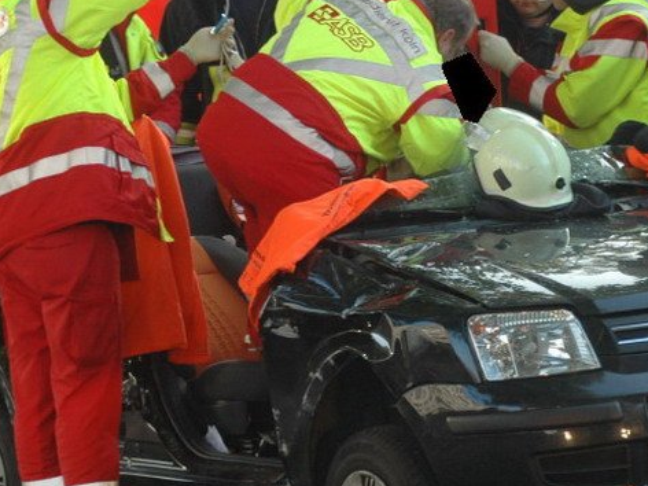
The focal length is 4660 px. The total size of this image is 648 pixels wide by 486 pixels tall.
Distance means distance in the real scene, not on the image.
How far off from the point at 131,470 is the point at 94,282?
70cm

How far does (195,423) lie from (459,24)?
1.90m

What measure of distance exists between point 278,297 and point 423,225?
0.69 meters

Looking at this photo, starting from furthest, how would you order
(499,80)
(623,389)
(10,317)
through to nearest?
(499,80), (10,317), (623,389)

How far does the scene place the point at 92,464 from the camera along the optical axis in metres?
13.7

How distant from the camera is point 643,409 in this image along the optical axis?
39.0ft

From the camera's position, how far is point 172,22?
19340 millimetres

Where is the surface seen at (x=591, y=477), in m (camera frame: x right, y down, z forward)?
(0.68, 0.59, 11.80)

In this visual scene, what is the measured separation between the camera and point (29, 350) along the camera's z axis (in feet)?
45.8

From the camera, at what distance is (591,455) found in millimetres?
11768

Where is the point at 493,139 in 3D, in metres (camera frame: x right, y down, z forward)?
(0.51, -0.31, 13.90)

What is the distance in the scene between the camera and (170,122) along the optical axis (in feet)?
58.0

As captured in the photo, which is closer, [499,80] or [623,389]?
[623,389]

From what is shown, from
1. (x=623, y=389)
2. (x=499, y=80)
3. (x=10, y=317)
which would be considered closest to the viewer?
(x=623, y=389)

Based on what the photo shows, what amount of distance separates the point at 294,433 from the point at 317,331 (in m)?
0.29

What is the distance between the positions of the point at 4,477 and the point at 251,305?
1802 mm

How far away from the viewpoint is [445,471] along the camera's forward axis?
11823 millimetres

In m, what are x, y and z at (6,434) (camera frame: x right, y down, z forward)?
(-1.01, 0.61, 14.82)

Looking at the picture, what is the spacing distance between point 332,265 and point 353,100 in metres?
1.52

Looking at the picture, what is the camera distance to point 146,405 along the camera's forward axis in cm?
1408

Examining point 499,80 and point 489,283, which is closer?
point 489,283

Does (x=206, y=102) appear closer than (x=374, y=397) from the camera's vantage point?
No

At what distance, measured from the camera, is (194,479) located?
13.5 meters
